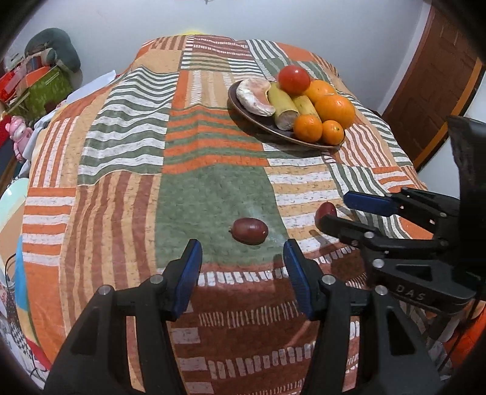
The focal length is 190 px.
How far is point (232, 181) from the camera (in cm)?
17.7
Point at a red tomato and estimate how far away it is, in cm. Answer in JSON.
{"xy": [294, 80], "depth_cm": 22.6}
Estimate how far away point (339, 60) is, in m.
1.14
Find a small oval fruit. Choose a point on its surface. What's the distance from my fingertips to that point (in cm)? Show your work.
Where the fingertips would meet: pixel (243, 244), depth ≈ 13.1 cm
Small oval fruit: pixel (247, 231), depth ≈ 13.9 cm
Ahead = object depth - fingertip depth = 13.9 - 13.1 = 0.8 cm
Right of the fingertips ≈ 0.3 cm
Down from the fingertips ≈ -0.9 cm
Distance = √(ahead² + right² + down²) = √(0.8² + 0.3² + (-0.9)²) = 1.2 cm
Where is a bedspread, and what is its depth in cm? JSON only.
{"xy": [149, 163], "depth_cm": 17.8}
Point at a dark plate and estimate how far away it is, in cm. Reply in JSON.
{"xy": [254, 118], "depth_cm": 22.3}
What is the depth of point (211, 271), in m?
0.12
